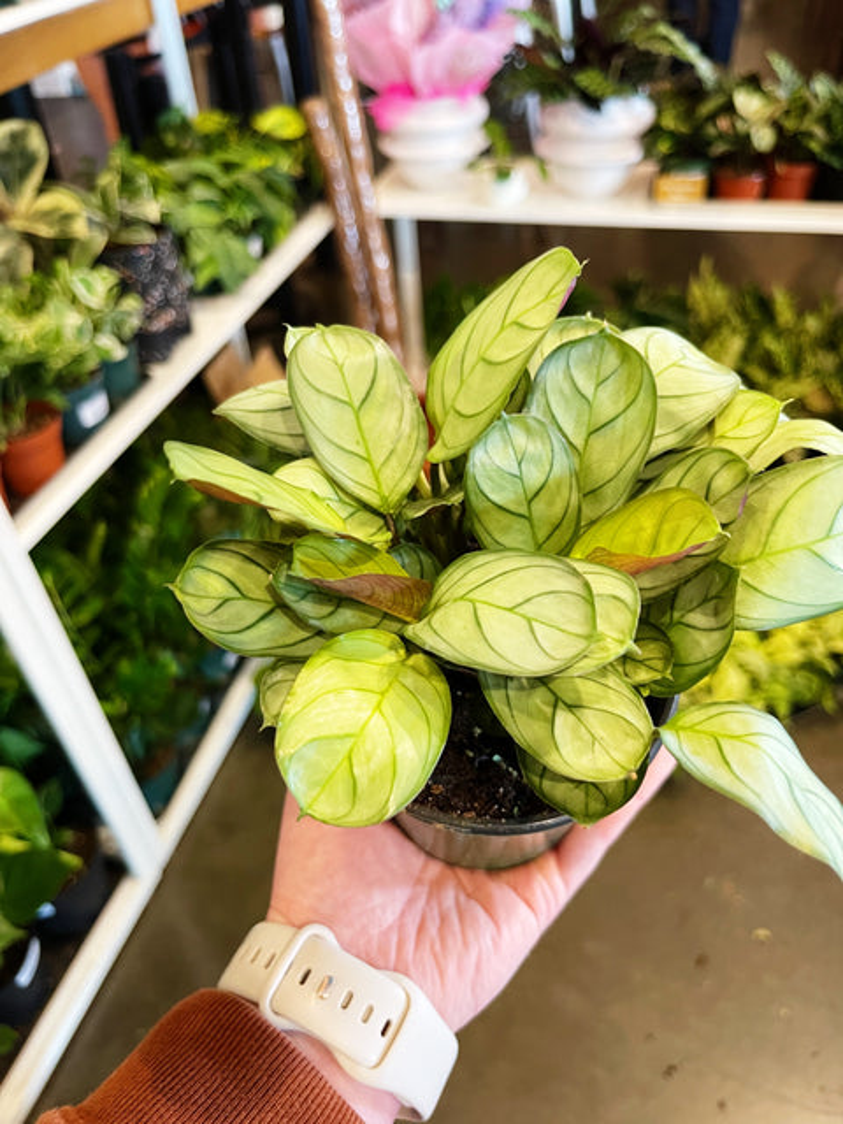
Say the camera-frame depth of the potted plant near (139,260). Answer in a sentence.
The depth is 42.1 inches.
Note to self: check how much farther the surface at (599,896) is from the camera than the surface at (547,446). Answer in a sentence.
The gap is 22.3 inches.
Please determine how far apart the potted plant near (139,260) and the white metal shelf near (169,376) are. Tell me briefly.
About 4.8 inches, straight-line.
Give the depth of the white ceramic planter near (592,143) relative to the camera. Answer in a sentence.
It's roughly 50.8 inches from the lens.
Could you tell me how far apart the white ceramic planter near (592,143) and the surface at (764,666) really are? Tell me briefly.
Straight line: 26.0 inches.
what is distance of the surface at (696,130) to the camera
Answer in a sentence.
The surface at (696,130) sits about 50.5 inches away.
